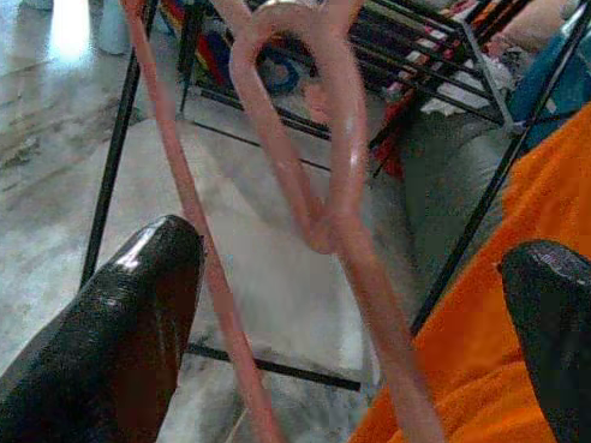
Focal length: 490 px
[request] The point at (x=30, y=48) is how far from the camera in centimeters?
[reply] 120.2 cm
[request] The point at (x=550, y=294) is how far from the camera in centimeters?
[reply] 8.3 cm
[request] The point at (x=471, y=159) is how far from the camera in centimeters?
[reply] 92.8 cm
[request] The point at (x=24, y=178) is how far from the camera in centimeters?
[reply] 95.9 cm
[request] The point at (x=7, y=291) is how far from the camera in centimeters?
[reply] 80.8 cm
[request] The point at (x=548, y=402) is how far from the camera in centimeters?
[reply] 8.5 cm
